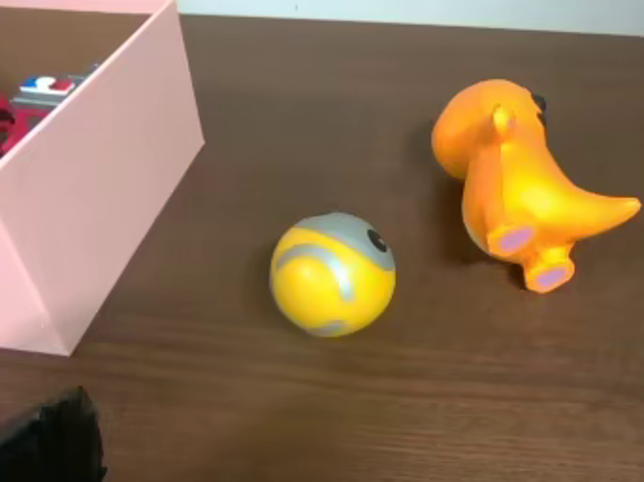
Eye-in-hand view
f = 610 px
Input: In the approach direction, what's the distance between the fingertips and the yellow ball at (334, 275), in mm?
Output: 152
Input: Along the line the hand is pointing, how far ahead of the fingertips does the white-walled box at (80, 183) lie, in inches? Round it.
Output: 7
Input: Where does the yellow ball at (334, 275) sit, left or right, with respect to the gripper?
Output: left
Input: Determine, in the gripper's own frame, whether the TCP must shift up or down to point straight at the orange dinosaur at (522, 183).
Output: down
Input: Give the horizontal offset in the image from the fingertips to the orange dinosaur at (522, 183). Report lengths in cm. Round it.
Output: 6 to the right
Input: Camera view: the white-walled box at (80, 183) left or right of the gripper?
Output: left
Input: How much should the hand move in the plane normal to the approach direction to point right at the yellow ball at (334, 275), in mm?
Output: 26 to the left, then 68 down
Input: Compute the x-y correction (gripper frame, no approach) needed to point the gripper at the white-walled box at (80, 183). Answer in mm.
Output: 146 to the left, then 40 down
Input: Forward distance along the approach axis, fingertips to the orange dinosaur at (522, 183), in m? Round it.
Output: 0.20
